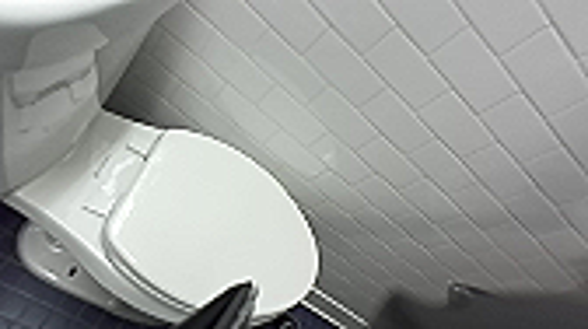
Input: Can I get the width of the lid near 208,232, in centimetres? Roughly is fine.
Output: My estimate is 39 centimetres.
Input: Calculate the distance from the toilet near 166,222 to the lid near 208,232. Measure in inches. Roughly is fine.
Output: About 3 inches, straight-line.
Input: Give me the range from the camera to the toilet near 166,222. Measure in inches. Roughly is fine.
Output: 21 inches, roughly.
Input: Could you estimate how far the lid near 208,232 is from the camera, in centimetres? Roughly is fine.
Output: Maybe 58 centimetres.
